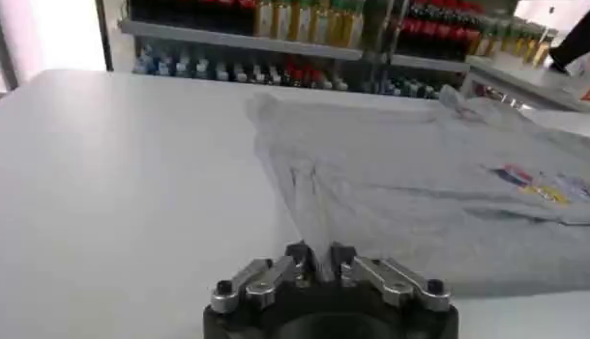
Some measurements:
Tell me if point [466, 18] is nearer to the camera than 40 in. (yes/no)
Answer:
No
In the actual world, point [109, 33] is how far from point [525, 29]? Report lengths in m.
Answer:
~1.701 m
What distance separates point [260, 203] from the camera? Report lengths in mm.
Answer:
~274 mm
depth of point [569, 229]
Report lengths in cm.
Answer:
~30.0 cm
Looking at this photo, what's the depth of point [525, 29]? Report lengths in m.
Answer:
~1.431 m
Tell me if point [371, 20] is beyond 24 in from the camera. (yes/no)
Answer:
Yes
